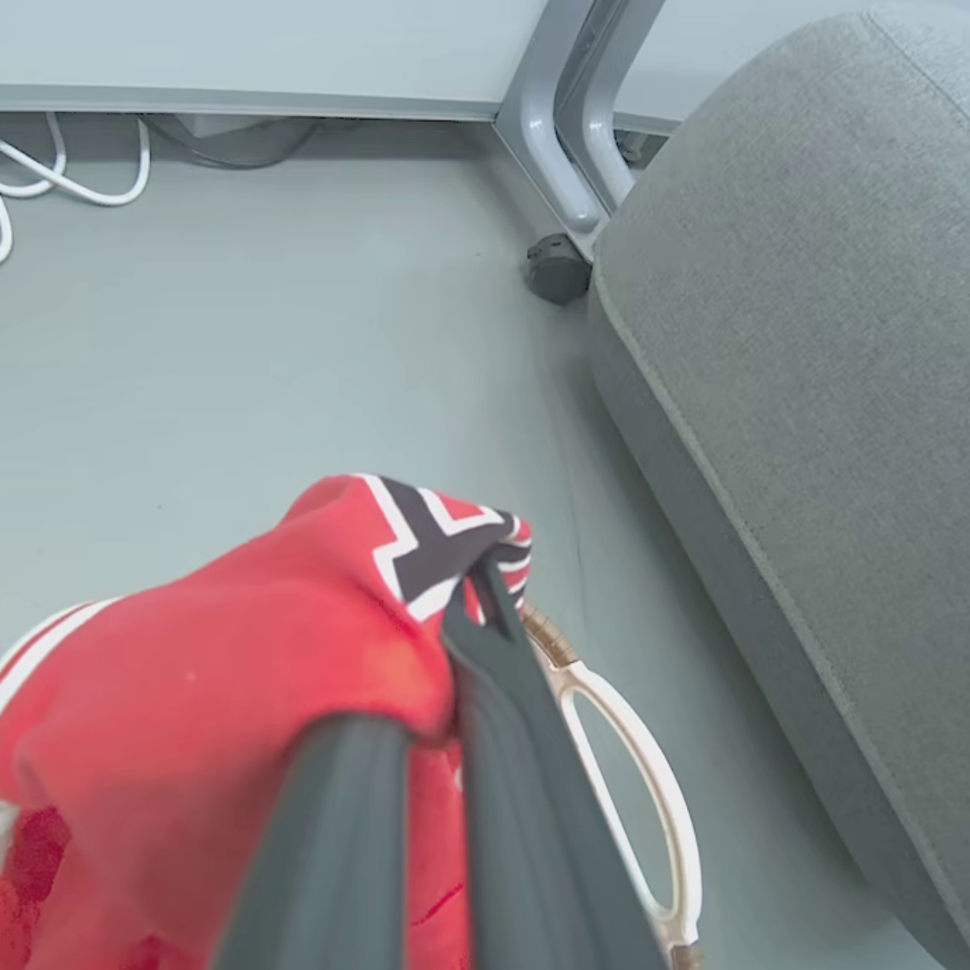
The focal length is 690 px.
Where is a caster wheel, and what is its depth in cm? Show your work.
Pixel: (554, 259)
Endpoints: (558, 235), (558, 304)
Apparent size = 304 - 235 = 69 px
True size ≈ 6.3 cm
Distance from the camera = focal length * true size / apparent size = 690 * 6.3 / 69 = 63.0 cm
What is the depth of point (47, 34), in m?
0.439
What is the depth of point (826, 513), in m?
0.378
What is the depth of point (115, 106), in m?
0.502
